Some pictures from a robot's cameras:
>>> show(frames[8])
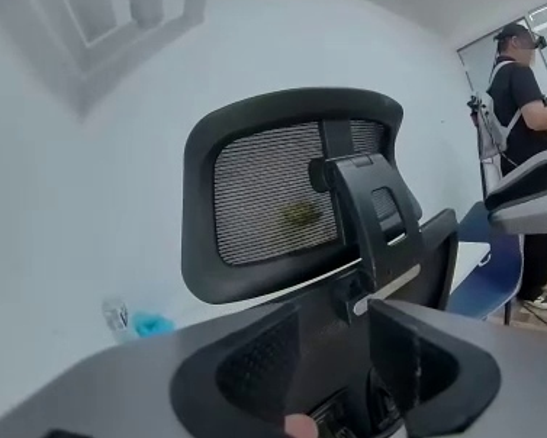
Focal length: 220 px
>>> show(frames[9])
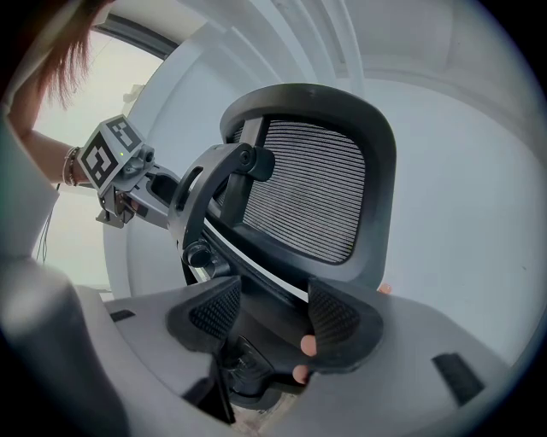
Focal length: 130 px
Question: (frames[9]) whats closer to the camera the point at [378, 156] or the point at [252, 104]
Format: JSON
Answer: {"estimate": "point at [378, 156]"}

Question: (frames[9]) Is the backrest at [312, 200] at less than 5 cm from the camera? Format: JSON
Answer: {"estimate": false}

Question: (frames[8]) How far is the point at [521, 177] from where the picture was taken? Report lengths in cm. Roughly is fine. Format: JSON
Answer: {"estimate_cm": 13}

